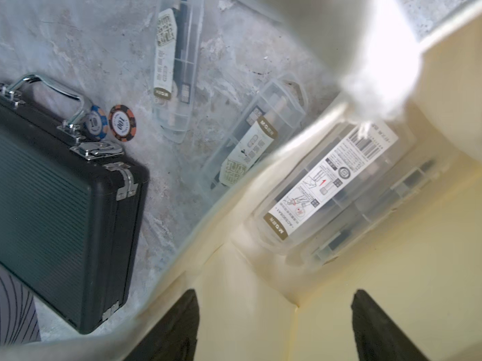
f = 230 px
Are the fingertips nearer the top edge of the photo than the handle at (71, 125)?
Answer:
No.
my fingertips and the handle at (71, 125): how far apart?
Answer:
0.302 meters, roughly.
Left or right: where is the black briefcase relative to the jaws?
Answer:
Left.
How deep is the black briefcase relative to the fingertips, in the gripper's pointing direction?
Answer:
Approx. 0.146 meters.
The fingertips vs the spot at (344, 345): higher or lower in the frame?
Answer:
The fingertips are higher in the frame.
